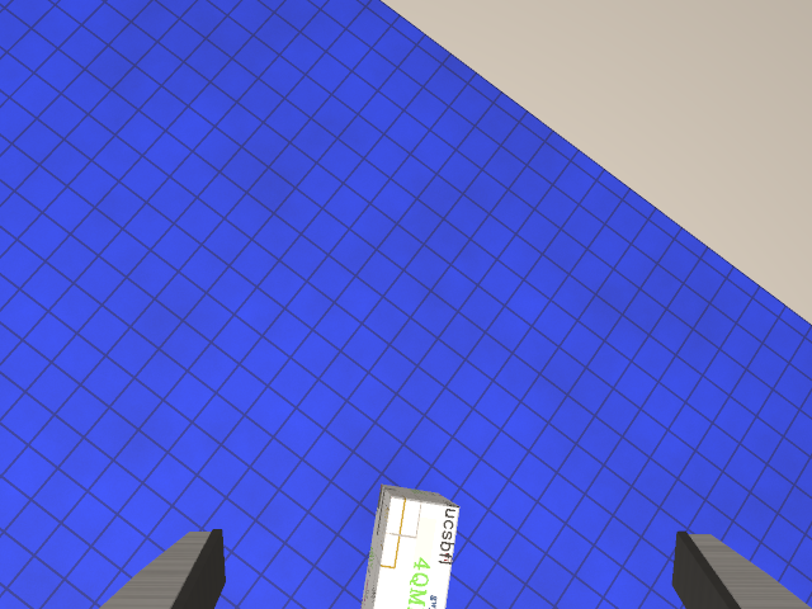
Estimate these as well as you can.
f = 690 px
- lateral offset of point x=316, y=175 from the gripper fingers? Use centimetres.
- left by 6.0 cm
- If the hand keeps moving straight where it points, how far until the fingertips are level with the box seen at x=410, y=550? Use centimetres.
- 17.8 cm
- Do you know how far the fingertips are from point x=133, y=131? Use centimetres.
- 35.1 cm
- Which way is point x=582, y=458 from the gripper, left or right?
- right
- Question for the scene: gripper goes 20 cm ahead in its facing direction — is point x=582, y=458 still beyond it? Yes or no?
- yes
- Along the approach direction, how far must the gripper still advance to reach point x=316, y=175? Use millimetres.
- 307 mm
